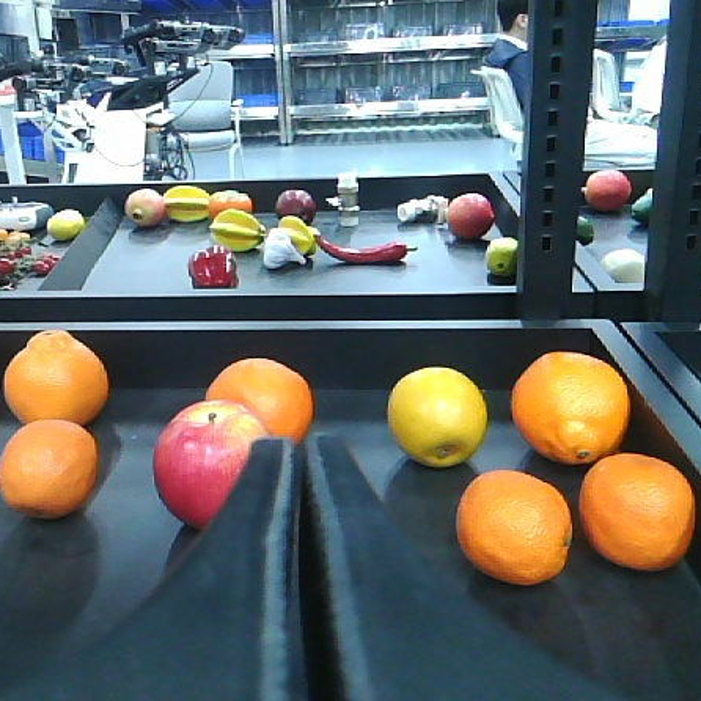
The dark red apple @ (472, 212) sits 128.9 cm from the camera.
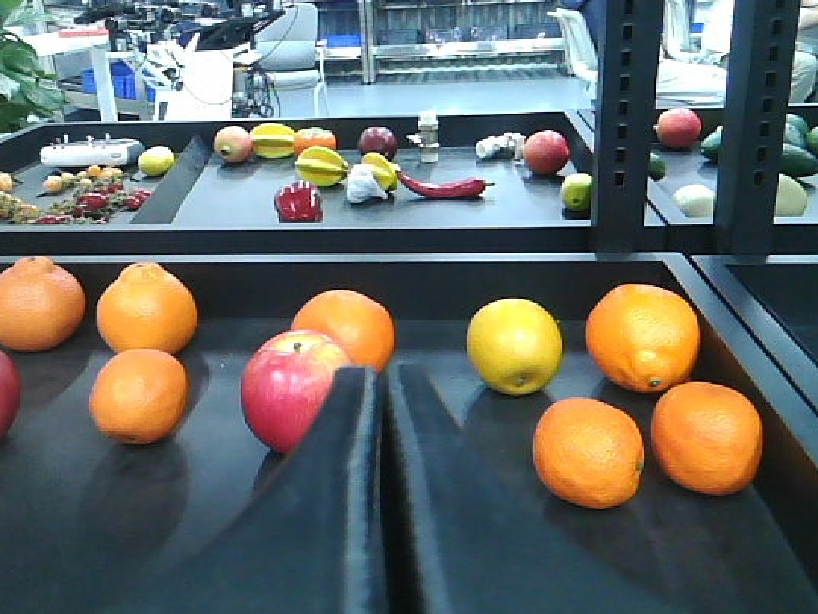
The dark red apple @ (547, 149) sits 128.8 cm from the camera.
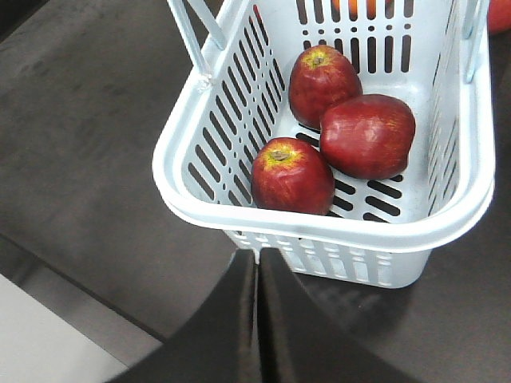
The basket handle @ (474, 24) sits 22.7 cm from the camera.
